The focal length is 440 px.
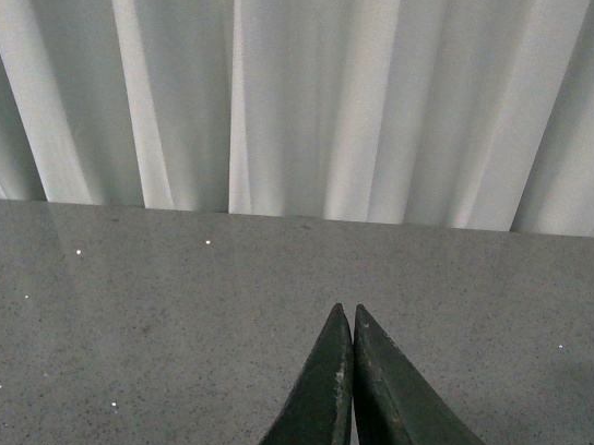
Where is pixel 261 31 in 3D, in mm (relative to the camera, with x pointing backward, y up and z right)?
(-521, 228, -42)

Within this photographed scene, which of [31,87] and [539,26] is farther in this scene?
[31,87]

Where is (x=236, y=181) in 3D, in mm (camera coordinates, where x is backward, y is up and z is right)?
(-648, 60, -89)

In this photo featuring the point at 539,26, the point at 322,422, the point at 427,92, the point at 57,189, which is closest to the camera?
the point at 322,422

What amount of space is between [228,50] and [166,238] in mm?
269

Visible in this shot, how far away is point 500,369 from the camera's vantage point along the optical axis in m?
0.43

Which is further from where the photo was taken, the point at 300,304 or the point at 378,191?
the point at 378,191

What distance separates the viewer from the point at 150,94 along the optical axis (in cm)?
56.0

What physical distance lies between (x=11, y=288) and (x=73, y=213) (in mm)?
180

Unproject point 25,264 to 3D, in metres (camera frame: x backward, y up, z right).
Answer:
(-0.555, -0.054, -0.346)

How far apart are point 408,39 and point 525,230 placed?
1.163 ft

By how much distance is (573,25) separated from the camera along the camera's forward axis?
0.49 m

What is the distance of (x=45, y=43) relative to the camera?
548mm

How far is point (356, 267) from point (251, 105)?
0.824 feet

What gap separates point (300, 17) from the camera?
54.0 centimetres

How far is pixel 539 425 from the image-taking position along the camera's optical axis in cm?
37.4

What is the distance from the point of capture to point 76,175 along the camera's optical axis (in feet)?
2.15

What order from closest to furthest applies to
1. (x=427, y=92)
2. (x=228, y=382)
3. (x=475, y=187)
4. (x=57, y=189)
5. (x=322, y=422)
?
(x=322, y=422), (x=228, y=382), (x=427, y=92), (x=475, y=187), (x=57, y=189)

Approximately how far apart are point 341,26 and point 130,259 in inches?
15.80

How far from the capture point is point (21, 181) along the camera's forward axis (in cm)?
69.5

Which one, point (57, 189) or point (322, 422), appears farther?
point (57, 189)

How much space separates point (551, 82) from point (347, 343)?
0.57 meters

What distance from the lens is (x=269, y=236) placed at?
0.63m
